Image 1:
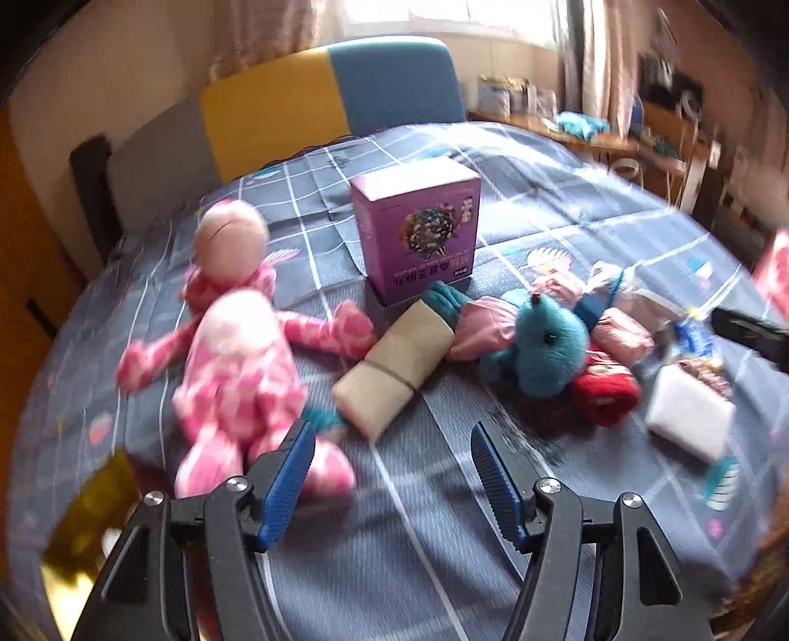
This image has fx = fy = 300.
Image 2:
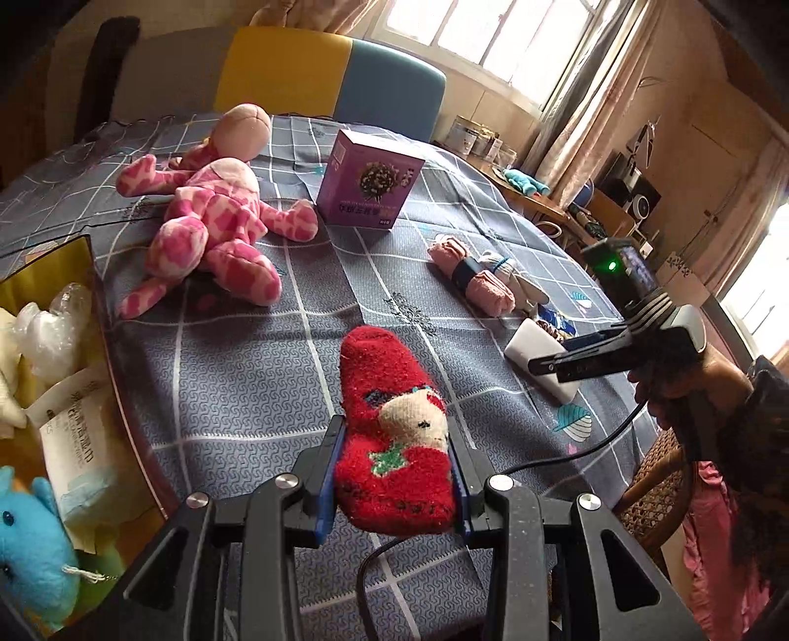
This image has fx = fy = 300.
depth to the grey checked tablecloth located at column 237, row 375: 187 millimeters
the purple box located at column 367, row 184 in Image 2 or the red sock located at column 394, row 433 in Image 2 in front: the red sock
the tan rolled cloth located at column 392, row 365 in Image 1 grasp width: 46 millimeters
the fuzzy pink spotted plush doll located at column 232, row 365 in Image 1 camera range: 168 millimeters
